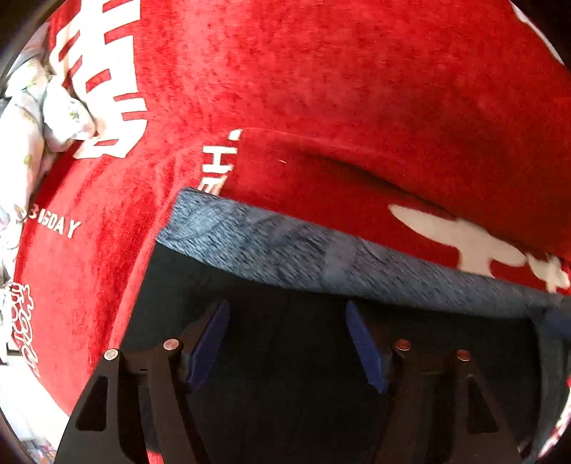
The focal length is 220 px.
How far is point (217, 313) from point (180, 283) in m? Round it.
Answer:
It comes to 0.05m.
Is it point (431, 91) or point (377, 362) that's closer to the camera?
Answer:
Closer: point (377, 362)
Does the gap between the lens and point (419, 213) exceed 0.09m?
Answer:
yes
